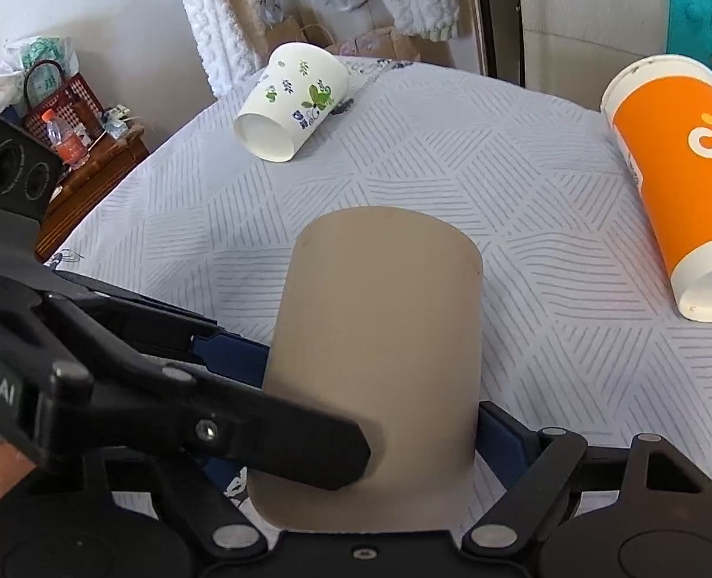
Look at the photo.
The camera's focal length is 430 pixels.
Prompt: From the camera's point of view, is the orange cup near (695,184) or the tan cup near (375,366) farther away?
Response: The orange cup

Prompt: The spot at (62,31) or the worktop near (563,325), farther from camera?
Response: The spot at (62,31)

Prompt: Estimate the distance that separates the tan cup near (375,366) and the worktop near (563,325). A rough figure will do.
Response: 122mm

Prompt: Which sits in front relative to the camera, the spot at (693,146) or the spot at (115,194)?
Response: The spot at (693,146)

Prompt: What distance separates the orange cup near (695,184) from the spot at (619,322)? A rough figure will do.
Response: 78mm

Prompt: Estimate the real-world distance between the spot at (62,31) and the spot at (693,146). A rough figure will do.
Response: 1419mm

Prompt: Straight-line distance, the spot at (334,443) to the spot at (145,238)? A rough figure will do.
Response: 276mm

